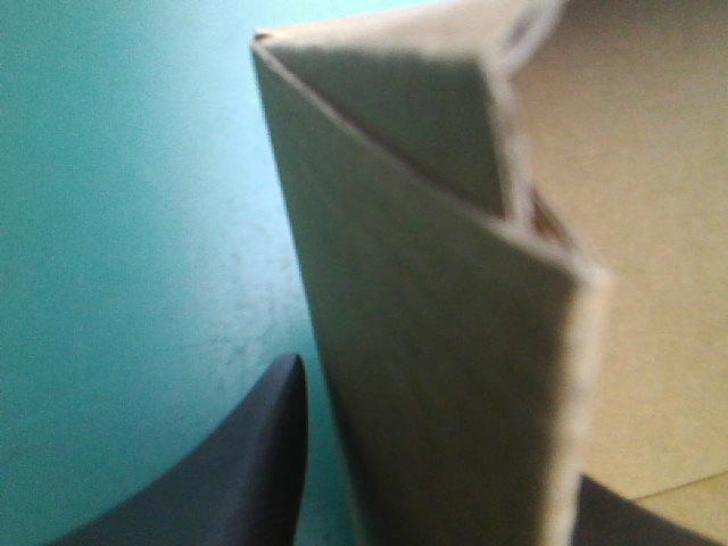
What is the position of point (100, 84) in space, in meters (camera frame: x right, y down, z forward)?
(-0.147, -0.091, 0.322)

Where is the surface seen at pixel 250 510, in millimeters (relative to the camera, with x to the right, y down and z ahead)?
(-13, 31, 66)

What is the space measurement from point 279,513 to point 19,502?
23.3 centimetres

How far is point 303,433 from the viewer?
10.9 centimetres

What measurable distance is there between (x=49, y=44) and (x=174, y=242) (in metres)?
0.140

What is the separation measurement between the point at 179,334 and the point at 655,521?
0.258 m

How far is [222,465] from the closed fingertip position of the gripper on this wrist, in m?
0.049

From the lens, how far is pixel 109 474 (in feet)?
0.867

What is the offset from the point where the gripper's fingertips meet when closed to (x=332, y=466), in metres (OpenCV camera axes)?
(-0.015, 0.078, 0.158)

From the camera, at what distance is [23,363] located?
0.273 metres

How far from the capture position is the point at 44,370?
0.273 metres

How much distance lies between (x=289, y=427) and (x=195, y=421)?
0.661ft

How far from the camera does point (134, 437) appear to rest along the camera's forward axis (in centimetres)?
27.0

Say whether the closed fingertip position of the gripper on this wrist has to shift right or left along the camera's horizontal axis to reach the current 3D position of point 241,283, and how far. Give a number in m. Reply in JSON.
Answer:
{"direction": "left", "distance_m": 0.064}

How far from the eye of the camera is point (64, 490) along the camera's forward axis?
0.853 feet

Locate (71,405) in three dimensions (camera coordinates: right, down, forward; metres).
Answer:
(-0.137, 0.076, 0.270)

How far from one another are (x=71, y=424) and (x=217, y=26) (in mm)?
237

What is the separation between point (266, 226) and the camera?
31.1 cm

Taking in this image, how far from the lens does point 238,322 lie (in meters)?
0.293

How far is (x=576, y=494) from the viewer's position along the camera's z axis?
0.226 feet

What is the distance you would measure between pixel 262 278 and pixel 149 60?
0.481 ft

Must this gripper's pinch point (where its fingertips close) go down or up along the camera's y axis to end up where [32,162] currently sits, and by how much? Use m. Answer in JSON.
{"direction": "up", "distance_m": 0.076}
